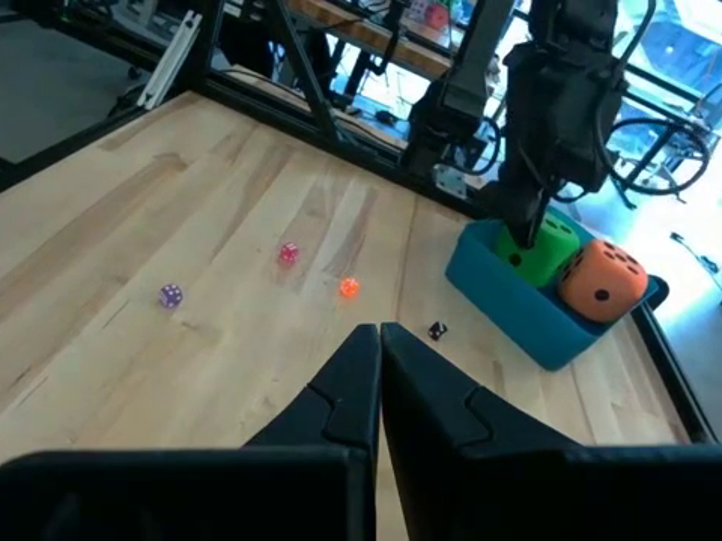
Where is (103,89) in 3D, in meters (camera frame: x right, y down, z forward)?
(-1.295, -0.910, 2.385)

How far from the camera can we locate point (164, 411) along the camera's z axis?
0.322 meters

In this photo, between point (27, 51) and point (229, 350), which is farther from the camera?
point (27, 51)

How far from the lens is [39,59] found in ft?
7.768

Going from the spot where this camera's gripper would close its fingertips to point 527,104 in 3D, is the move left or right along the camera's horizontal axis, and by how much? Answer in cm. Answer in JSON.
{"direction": "right", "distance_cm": 15.5}

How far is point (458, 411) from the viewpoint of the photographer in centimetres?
6.8

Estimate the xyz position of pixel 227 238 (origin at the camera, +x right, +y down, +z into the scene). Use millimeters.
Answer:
(-134, -33, 487)

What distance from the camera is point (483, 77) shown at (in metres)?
0.648

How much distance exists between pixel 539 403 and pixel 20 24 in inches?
128.48

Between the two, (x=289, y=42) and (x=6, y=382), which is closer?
(x=6, y=382)

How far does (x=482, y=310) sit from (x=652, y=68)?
425.2 centimetres

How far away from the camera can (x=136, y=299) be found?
0.381 meters

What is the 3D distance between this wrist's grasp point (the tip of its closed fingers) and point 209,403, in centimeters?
26.8

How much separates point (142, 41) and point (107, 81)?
209.0 centimetres

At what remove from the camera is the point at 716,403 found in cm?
237.8

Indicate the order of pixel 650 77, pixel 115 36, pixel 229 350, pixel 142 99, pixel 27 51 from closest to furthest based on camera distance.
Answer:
pixel 229 350, pixel 142 99, pixel 115 36, pixel 27 51, pixel 650 77

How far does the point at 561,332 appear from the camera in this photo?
502 mm

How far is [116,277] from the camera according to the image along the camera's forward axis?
390 mm

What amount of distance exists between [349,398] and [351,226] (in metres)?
0.535

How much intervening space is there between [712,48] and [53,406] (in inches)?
189.74

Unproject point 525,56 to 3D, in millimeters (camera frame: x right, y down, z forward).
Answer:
(161, -210, 483)

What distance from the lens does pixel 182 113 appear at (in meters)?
0.652

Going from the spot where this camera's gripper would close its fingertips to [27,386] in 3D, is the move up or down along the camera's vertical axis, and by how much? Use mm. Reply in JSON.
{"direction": "down", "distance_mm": 55}

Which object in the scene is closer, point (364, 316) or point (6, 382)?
point (6, 382)

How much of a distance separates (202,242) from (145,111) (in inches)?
10.35

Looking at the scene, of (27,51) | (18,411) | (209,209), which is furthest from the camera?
(27,51)

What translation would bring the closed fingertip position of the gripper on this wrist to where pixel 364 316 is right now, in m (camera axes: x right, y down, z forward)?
(-0.003, 0.027, 0.371)
